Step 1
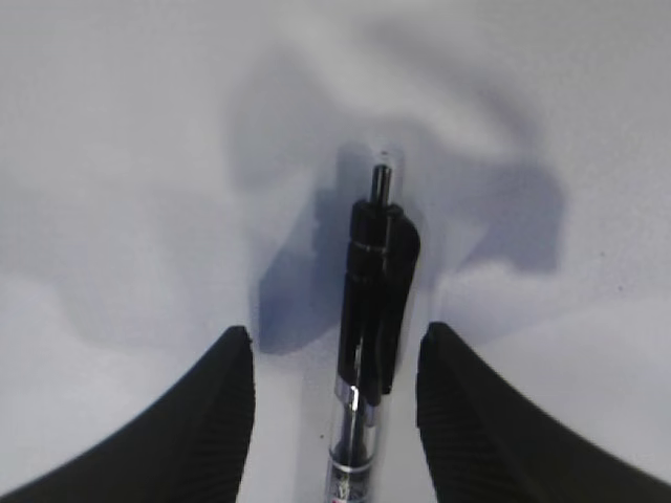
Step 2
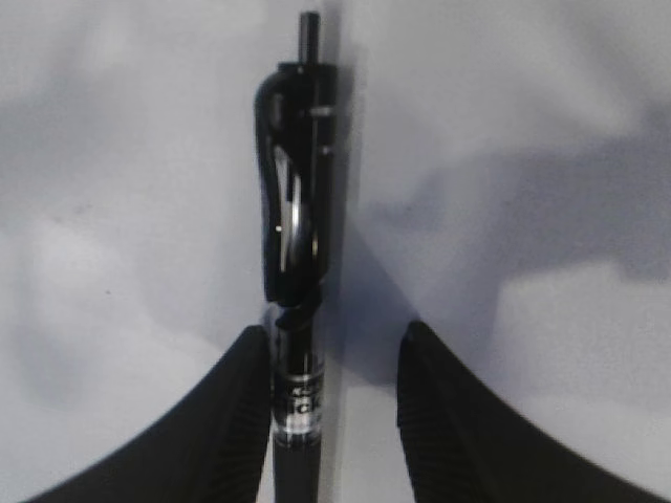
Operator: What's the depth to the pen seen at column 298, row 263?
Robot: 10.3 centimetres
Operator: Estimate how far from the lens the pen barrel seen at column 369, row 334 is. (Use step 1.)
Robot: 11.9 centimetres
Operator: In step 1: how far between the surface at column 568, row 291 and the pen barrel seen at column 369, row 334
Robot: 4.9 centimetres
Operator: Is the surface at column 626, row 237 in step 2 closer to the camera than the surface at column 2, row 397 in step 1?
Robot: Yes
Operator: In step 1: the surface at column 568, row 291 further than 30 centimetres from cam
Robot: No
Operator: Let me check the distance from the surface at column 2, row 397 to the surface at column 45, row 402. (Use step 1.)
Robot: 1.2 centimetres
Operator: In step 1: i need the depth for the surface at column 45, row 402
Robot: 13.9 centimetres
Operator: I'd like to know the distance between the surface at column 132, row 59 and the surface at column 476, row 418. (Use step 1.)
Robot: 9.7 centimetres
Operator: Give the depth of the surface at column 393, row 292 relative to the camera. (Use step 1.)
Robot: 11.7 centimetres
